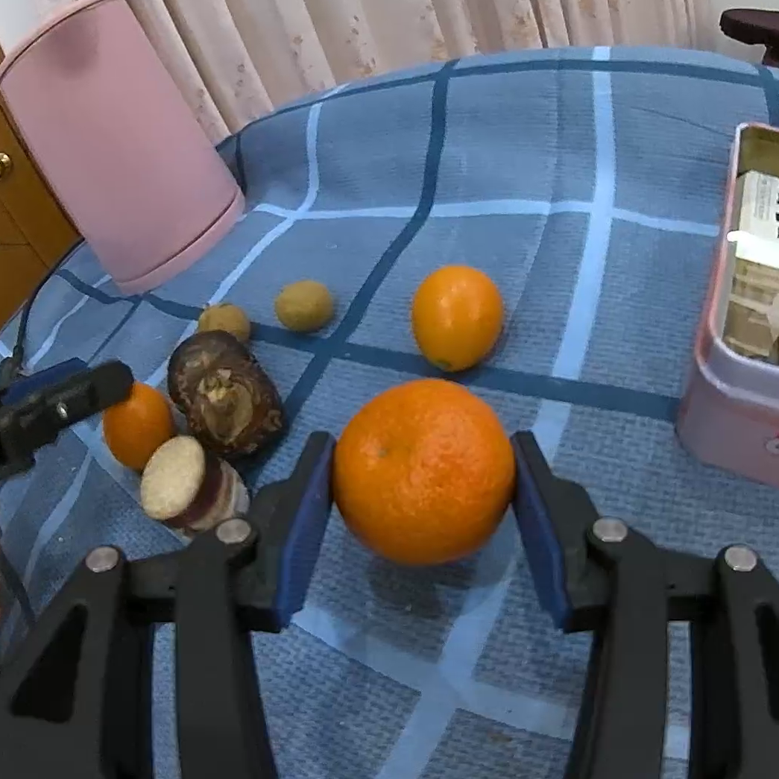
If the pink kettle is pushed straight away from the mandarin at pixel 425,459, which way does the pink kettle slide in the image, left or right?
Left.

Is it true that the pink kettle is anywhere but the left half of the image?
No.

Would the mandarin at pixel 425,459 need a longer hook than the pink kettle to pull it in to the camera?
No.

